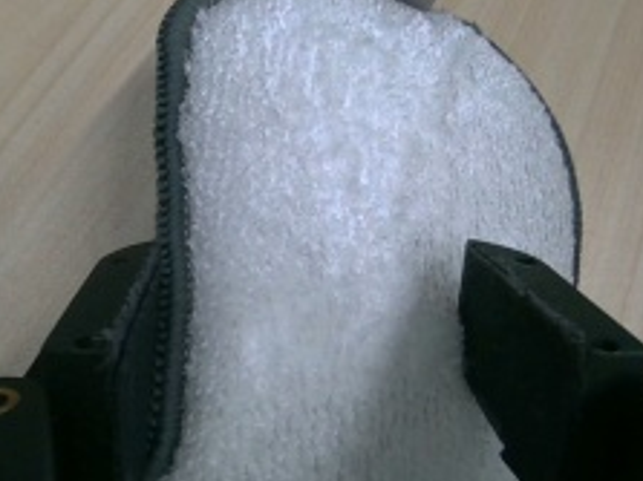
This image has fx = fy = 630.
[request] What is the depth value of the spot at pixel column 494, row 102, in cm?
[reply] about 14.3 cm
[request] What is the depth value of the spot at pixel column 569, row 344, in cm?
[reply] about 7.4 cm
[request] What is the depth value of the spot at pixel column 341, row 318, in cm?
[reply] about 10.1 cm
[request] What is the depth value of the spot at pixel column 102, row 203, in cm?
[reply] about 12.8 cm
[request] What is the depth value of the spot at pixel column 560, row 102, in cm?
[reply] about 16.9 cm
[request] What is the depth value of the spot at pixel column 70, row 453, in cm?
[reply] about 6.8 cm
